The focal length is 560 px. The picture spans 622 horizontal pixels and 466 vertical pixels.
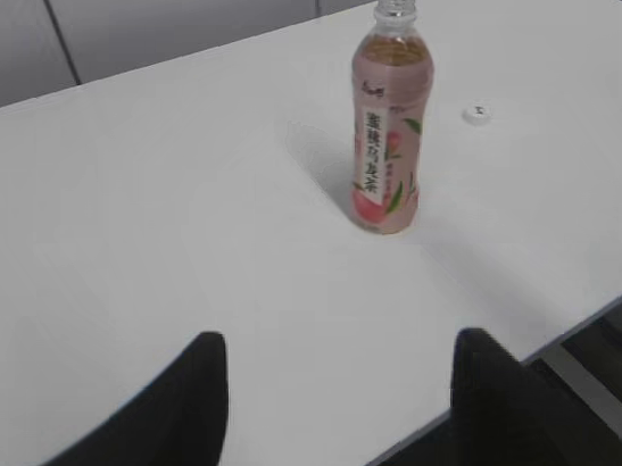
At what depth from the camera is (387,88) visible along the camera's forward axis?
0.395 metres

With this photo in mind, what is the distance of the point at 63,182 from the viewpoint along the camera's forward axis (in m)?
0.565

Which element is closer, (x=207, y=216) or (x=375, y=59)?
(x=375, y=59)

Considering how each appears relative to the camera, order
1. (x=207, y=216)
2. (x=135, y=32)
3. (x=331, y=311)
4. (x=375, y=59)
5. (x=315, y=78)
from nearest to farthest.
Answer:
(x=375, y=59), (x=331, y=311), (x=207, y=216), (x=315, y=78), (x=135, y=32)

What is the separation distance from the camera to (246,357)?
0.422 metres

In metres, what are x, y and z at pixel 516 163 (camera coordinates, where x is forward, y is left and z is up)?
(0.563, -0.210, 0.071)

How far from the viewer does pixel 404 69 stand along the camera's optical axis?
388 millimetres

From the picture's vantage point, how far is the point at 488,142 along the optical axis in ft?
1.927

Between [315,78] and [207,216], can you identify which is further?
[315,78]

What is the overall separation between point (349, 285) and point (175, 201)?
7.63 inches

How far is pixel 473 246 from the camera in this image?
488 mm

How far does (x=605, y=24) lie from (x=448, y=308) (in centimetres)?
55.4

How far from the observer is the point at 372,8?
0.812 m

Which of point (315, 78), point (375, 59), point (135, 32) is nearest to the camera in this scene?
point (375, 59)

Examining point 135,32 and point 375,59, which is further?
point 135,32

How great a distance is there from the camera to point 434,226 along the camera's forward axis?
19.90 inches

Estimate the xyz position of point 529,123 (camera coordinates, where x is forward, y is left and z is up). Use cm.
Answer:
(60.9, -24.1, 12.1)

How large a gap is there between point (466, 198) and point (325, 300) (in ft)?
0.587

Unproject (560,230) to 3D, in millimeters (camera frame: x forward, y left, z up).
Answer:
(498, -223, 3)

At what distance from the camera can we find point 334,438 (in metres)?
0.378

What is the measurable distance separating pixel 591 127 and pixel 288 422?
0.454 m

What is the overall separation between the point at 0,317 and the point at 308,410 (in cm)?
25.6

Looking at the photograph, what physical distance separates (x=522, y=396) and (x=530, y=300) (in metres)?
0.384
